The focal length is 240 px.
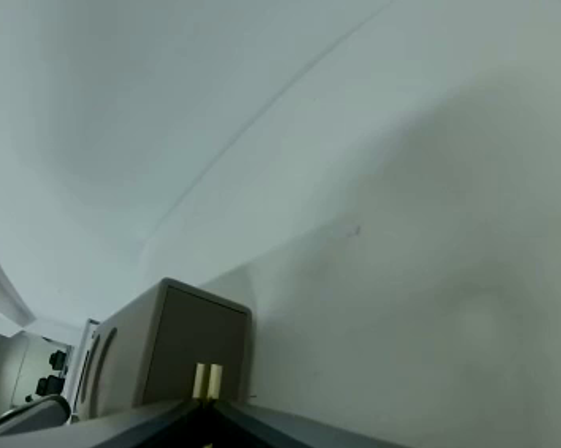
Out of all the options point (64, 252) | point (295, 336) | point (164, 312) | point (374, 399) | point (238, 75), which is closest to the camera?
point (374, 399)

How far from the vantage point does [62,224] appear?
0.470 metres

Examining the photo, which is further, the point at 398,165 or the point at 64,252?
the point at 64,252

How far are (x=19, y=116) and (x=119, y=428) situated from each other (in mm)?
480

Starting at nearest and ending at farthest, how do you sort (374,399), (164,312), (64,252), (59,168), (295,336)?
(374,399)
(164,312)
(295,336)
(59,168)
(64,252)

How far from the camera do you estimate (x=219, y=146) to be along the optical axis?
351 millimetres

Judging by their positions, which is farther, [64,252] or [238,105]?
[64,252]

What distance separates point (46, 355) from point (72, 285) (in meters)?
4.268

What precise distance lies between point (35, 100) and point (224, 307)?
41.7 cm

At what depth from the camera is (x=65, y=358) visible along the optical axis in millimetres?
2749

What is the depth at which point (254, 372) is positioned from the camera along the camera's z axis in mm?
123

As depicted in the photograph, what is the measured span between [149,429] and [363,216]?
13.9 centimetres

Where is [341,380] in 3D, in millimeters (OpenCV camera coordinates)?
(30, 66, 92)

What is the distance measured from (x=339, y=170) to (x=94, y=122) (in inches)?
13.85

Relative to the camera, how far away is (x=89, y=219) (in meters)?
0.461

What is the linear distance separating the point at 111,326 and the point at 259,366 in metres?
0.114

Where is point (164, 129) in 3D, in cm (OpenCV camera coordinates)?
(-15.8, -14.4, 31.8)

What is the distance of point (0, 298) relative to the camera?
970mm

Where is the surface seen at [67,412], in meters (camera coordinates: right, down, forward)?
(-0.159, 0.142, 0.098)

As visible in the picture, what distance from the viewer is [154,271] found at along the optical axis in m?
0.370

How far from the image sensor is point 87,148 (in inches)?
12.53

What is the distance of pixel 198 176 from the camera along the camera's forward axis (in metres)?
0.393

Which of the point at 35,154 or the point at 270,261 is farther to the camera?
the point at 35,154
